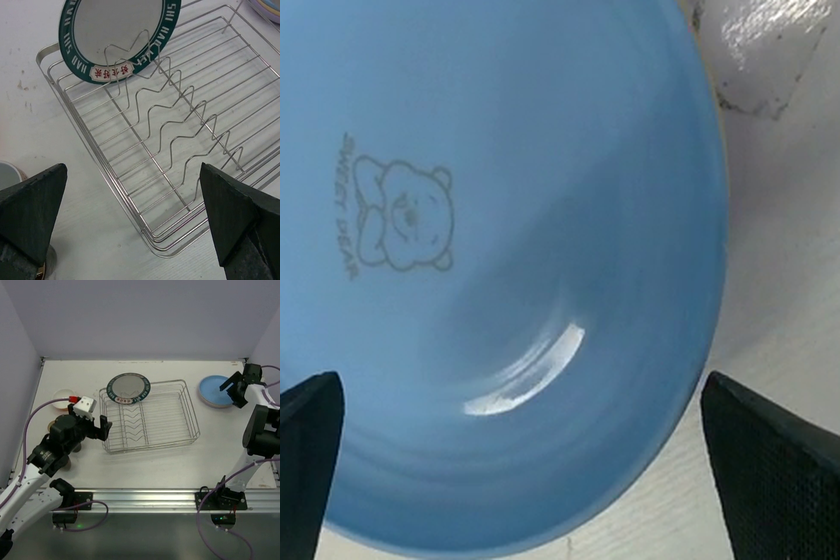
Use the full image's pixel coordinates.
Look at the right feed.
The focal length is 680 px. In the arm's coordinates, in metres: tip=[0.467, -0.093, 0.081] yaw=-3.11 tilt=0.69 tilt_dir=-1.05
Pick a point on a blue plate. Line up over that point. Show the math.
Blue plate: pixel (416, 194)
Going straight down, the gripper lands at: (581, 307)
Gap right in the picture ≈ -0.053 m
Gap up in the picture ≈ 0.030 m
Picture right, in the arm's axes = (cos(yaw), sin(yaw)) = (cos(-3.11), sin(-3.11)) = (-1.000, -0.032)
Picture up, in the arm's axes = (-sin(yaw), cos(yaw)) = (0.032, -1.000)
Move = gap right · picture right + gap up · picture up = -0.053 · (-1.000, -0.032) + 0.030 · (0.032, -1.000) = (0.054, -0.028) m
Target = tip + move = (0.467, -0.093) + (0.054, -0.028) = (0.521, -0.121) m
Distance to move = √(0.054² + (-0.028)²) = 0.061 m
Lined up before moving (within 0.02 m)? 0.061 ≥ 0.02, so no
